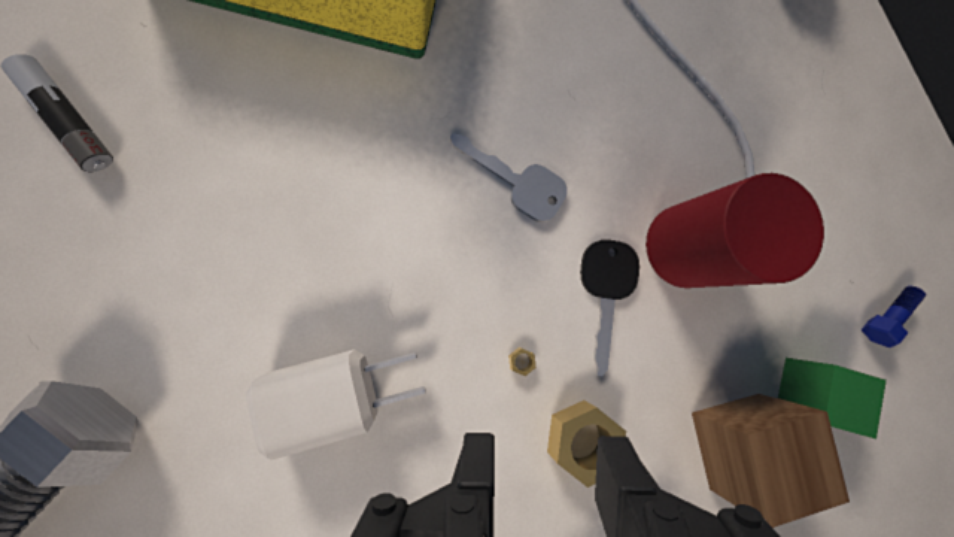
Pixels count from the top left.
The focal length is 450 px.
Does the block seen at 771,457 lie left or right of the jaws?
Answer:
right
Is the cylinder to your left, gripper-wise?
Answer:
no
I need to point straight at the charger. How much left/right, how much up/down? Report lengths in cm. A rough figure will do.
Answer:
left by 7 cm / up by 0 cm
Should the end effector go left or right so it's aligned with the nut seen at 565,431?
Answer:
right
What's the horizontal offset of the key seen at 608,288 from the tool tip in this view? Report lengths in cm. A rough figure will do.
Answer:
right by 3 cm
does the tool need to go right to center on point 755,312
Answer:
yes
